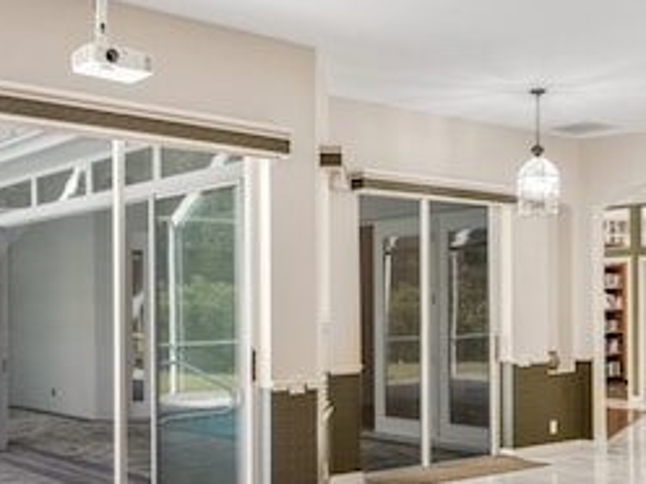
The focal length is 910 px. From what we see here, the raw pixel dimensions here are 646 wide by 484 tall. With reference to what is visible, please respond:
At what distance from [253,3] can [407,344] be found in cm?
440

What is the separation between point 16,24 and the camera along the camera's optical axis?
16.0 feet

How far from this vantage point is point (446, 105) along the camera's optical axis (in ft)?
25.9

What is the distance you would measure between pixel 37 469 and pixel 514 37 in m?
4.20

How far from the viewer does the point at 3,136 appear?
5127 millimetres

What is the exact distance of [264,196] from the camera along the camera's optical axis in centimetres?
591

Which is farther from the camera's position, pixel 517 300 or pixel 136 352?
pixel 517 300

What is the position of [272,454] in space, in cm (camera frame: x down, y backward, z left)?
(136, -575, 32)

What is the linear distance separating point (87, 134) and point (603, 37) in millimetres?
3300

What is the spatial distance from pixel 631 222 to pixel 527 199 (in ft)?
24.7

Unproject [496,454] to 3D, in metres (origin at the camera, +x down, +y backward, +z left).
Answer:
(2.02, -8.49, -1.64)

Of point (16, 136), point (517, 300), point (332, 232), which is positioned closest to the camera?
point (16, 136)

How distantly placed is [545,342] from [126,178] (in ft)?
16.4

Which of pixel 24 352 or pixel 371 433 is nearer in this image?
pixel 24 352

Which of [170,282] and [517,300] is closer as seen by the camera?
[170,282]

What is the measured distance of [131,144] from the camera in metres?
5.41

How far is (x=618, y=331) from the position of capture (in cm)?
1384

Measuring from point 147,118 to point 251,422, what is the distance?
200cm

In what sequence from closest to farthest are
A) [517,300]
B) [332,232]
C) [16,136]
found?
[16,136]
[332,232]
[517,300]

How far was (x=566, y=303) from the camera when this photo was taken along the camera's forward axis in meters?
9.15

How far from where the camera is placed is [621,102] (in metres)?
7.78

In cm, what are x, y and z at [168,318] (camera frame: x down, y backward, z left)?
(50, -581, 98)

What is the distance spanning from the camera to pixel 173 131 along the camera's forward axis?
5.35 m
